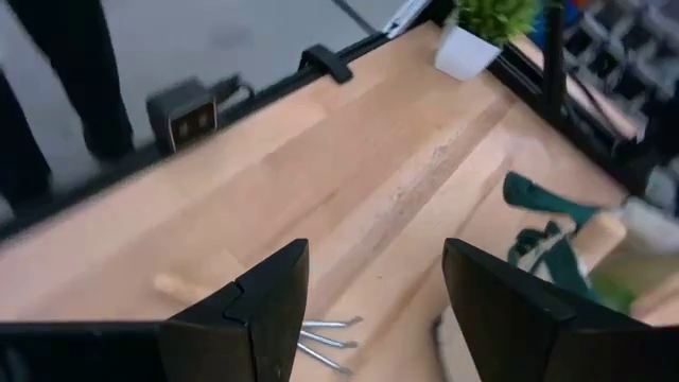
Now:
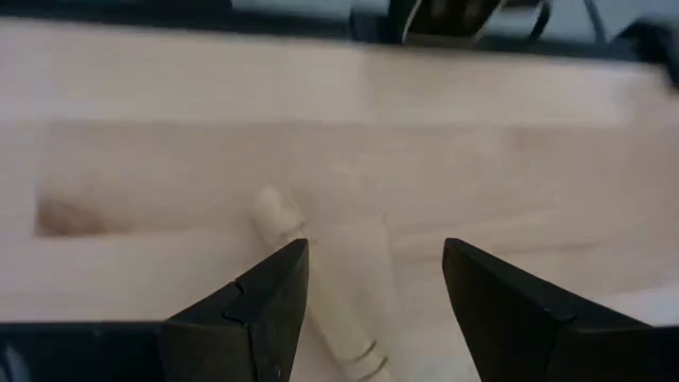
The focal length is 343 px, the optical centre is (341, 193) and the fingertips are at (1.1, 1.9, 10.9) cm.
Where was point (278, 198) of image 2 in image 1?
[166, 276]
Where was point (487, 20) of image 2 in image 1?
[214, 114]
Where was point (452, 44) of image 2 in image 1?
[204, 139]
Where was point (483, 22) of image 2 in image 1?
[213, 117]
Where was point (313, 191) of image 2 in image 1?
[181, 260]
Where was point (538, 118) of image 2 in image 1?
[277, 145]
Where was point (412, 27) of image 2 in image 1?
[175, 141]
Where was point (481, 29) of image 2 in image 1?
[215, 119]
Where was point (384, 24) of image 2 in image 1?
[160, 146]
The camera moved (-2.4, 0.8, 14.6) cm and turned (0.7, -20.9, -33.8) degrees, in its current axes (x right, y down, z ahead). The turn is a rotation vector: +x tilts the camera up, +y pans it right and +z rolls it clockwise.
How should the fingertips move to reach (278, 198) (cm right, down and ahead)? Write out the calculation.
Same point in image 1: (166, 276)
Lens distortion: small
Without the rotation = (166, 276) rotated by (-0.7, 20.9, 33.8) degrees = (283, 205)
Shift in y = 205 - 198 = 7 px, too small to triangulate
Depth by eye ≈ 15.2 cm
Right of the camera = (x - centre x) · depth / focal length = (278 - 341) · 15.2 / 343 = -2.8 cm
Down from the camera = (y - centre y) · depth / focal length = (198 - 193) · 15.2 / 343 = 0.2 cm
Offset = (right, down, depth) - fingertips = (-2.8, 0.2, 15.2) - (1.1, 1.9, 10.9) = (-3.9, -1.7, 4.3) cm
Between the fingers? no
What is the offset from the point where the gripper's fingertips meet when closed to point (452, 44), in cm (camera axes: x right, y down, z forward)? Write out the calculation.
Same point in image 1: (204, 139)
Lens distortion: small
Without the rotation = (204, 139) rotated by (-0.7, 20.9, 33.8) degrees = (377, 117)
Shift in x = 377 - 452 = -75 px
Pixels from centre = 377 - 341 = 36 px
Depth = (focal length · move right - pixels from centre · move ahead) / shift = (343 · (-2.4) - 36 · 14.6) / (-75) = (-823.2 - 525.6) / (-75) = -1348.8 / (-75) = 18.0 cm
Right of the camera = (x - centre x) · depth / focal length = (452 - 341) · 18.0 / 343 = 5.8 cm
Down from the camera = (y - centre y) · depth / focal length = (44 - 193) · 18.0 / 343 = -7.8 cm
Offset = (right, down, depth) - fingertips = (5.8, -7.8, 18.0) - (1.1, 1.9, 10.9) = (4.7, -9.7, 7.1) cm
Between the fingers? no
